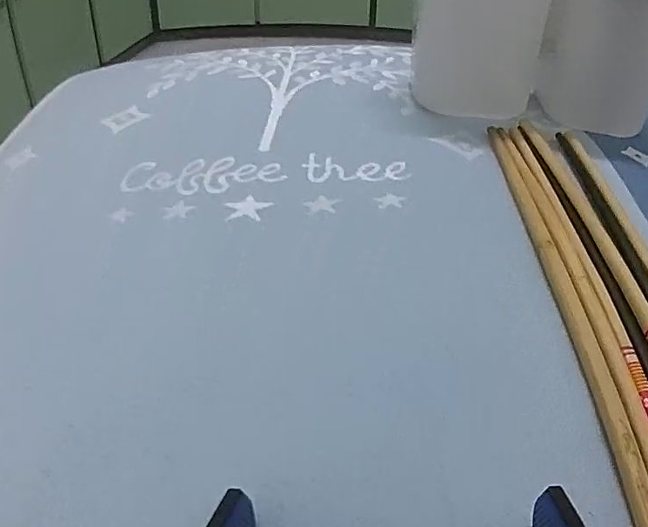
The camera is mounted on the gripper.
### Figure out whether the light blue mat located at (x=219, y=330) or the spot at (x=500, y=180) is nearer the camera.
light blue mat located at (x=219, y=330)

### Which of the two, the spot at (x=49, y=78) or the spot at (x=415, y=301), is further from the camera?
spot at (x=49, y=78)

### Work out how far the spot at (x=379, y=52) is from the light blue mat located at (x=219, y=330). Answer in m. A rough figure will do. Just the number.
0.26

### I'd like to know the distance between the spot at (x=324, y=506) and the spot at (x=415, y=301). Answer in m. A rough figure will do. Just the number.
0.08

